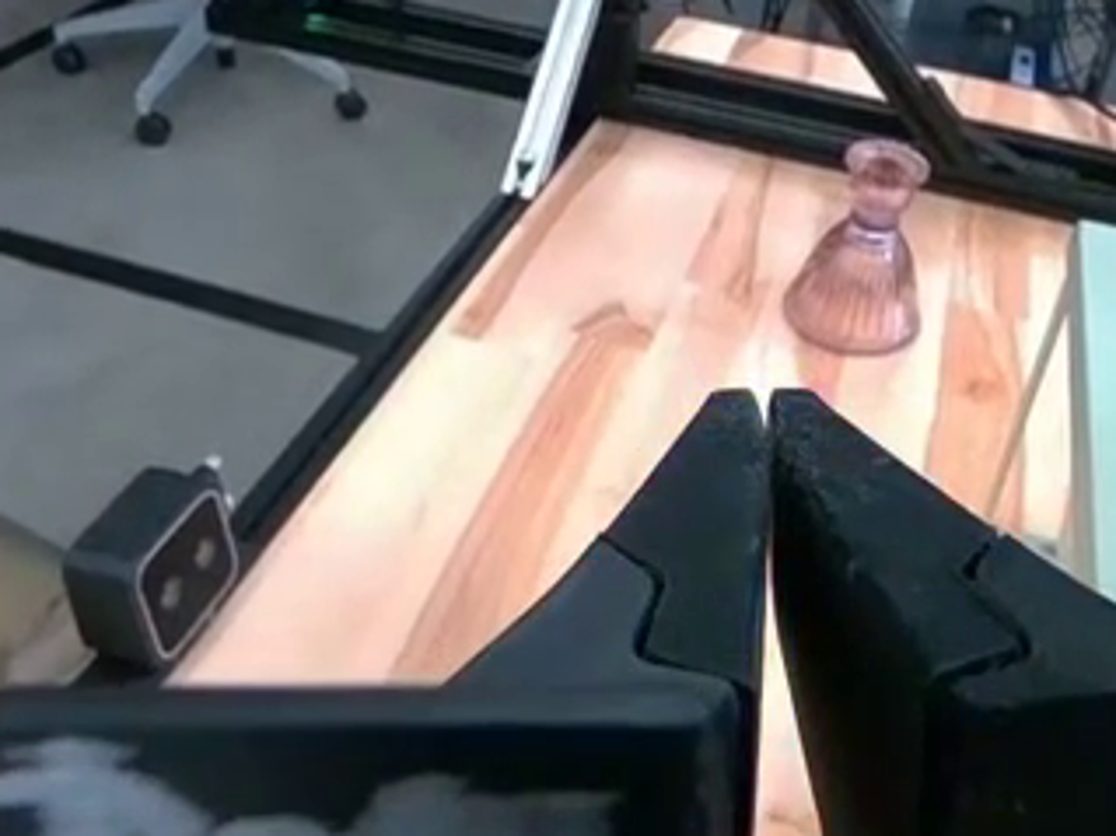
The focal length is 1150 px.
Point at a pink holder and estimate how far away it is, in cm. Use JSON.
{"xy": [862, 267], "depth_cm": 55.7}
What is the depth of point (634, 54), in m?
0.719
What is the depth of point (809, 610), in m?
0.088
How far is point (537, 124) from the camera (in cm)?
65.4
